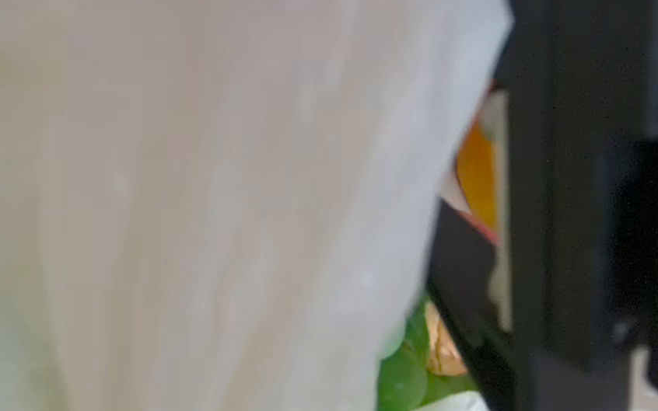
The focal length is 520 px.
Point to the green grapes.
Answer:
(403, 379)

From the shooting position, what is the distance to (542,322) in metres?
0.065

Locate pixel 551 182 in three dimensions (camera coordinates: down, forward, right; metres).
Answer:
(-0.002, 0.058, 0.024)

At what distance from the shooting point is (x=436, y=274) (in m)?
0.092

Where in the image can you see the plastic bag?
[175, 191]

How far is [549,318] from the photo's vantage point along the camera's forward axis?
2.52 inches

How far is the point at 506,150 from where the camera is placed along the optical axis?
0.202 ft

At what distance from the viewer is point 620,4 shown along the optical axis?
0.158ft

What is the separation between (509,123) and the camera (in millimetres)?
60

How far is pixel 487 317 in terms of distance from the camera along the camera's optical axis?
83 millimetres

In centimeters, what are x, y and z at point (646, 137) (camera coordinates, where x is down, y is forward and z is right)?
(-0.5, 4.9, 2.8)

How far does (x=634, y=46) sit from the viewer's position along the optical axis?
0.048 meters
